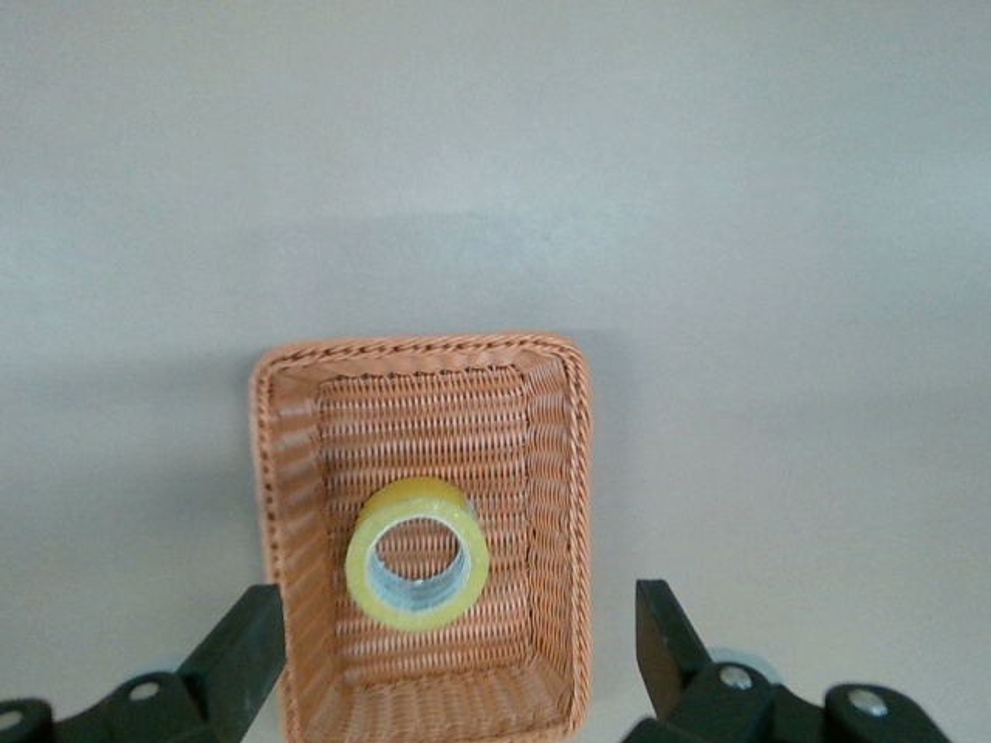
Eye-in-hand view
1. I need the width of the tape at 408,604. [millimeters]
107 mm
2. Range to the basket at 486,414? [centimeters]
It's 49.5 cm away.
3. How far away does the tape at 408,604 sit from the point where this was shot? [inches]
Roughly 18.7 in.
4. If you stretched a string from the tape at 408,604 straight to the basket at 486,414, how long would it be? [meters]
About 0.164 m apart.
